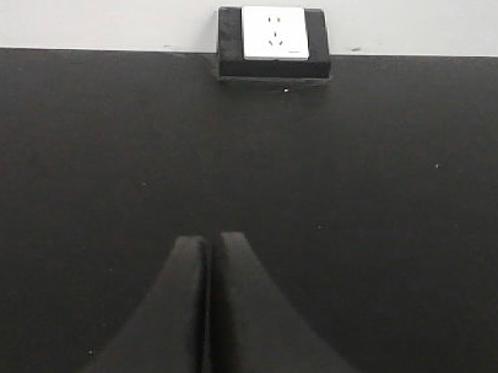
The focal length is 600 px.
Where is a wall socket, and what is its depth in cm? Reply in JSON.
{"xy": [272, 31], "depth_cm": 80.4}
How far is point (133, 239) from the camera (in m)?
0.491
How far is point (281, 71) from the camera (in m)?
0.790
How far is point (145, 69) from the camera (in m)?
0.807
